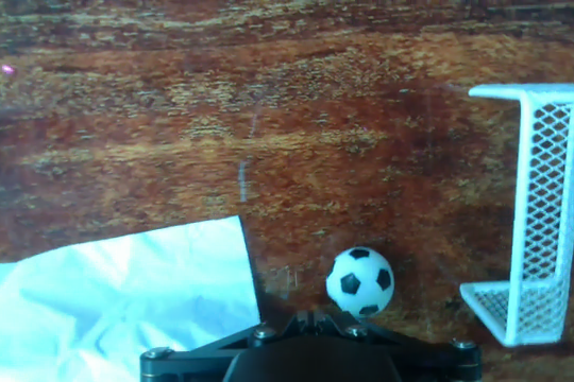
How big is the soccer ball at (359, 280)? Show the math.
Physical size ≈ 3.5 cm
Edges: (336, 257), (385, 306)
Size in the image = sqrt((385 - 336)^2 + (306 - 257)^2) = 69 px
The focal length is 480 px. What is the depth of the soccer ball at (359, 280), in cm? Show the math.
Distance = focal length * physical size / size in the image = 480 * 3.5 / 69 = 24.3 cm
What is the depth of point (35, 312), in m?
0.24
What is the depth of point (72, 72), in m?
0.24
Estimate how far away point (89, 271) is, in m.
0.26
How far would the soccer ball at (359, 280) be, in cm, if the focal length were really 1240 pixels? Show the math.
Distance = focal length * physical size / size in the image = 1240 * 3.5 / 69 = 62.9 cm
